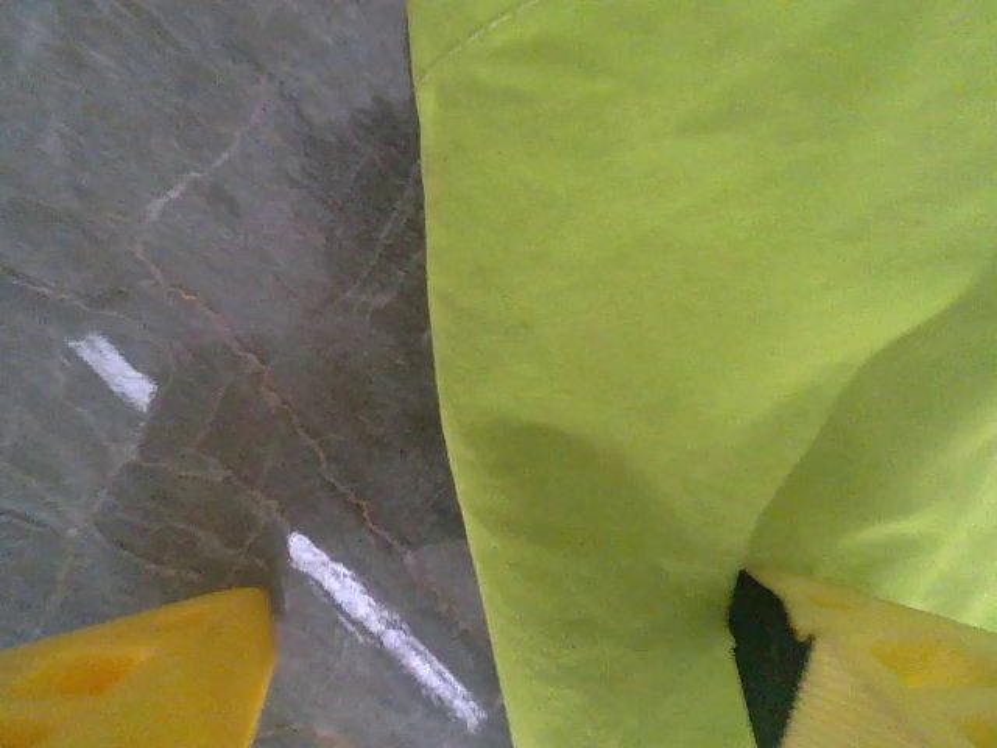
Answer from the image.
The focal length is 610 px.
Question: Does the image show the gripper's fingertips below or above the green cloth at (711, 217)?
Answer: below

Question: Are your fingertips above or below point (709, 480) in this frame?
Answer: below

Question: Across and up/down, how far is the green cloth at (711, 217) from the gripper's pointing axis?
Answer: 28 mm right, 55 mm up

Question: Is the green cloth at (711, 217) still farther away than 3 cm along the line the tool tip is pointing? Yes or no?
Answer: no

